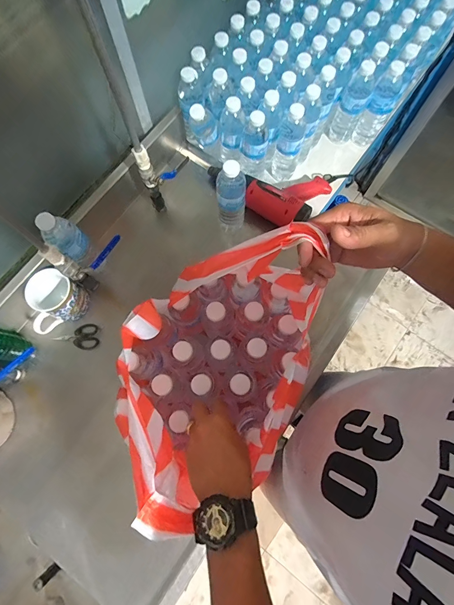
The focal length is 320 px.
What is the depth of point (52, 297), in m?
0.64
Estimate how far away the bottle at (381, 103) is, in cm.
79.4
